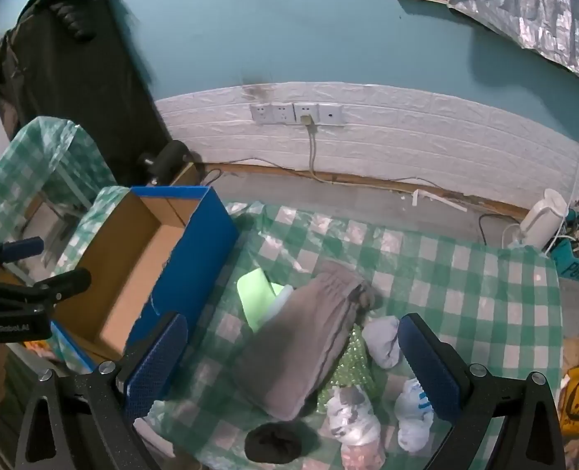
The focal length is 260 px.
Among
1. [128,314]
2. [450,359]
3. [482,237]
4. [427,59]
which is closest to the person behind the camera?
[450,359]

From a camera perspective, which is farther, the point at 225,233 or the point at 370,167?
the point at 370,167

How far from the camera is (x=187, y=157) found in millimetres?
1076

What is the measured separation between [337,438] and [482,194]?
3.135 feet

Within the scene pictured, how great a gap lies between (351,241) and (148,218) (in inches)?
16.08

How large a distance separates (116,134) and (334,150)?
883 mm

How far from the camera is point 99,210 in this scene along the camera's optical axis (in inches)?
22.30

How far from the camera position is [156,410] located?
0.846 ft

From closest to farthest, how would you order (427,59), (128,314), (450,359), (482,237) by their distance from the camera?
(450,359)
(128,314)
(427,59)
(482,237)

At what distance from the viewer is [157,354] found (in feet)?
0.243

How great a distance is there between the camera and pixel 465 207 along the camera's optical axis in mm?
807

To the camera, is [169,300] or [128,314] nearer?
[169,300]

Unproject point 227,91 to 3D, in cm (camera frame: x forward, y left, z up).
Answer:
(81.8, 23.0, 53.2)

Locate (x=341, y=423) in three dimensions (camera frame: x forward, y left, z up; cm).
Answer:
(21.4, -5.6, -20.0)

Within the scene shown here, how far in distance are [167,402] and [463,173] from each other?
1.021 metres

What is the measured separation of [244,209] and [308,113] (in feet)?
1.742

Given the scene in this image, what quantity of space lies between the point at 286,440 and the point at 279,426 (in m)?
0.021

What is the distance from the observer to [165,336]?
81 millimetres

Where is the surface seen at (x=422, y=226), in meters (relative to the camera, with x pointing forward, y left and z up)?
(0.809, -0.464, 0.031)

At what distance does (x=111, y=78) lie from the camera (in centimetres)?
68.1

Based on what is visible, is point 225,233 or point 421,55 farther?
point 421,55

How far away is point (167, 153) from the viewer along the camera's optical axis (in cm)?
99.5

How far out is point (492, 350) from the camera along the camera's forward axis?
0.817 ft
